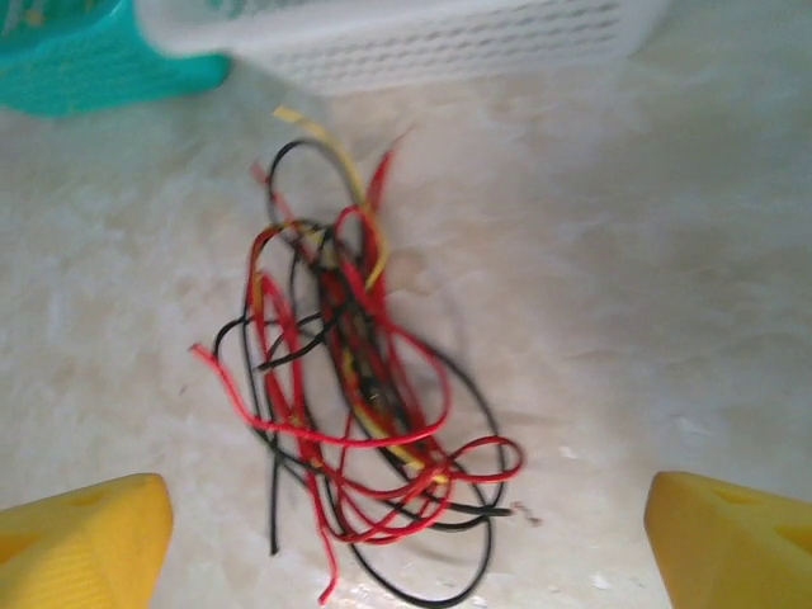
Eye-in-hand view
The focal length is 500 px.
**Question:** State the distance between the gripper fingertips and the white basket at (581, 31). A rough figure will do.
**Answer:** 22cm.

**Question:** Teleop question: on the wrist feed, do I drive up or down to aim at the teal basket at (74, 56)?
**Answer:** Up.

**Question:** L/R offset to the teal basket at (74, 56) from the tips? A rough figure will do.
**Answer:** Left 19cm.

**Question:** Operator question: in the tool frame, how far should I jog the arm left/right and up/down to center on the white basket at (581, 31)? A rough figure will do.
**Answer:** Right 8cm and up 9cm.

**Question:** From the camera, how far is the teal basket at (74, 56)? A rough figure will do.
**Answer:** 28cm.

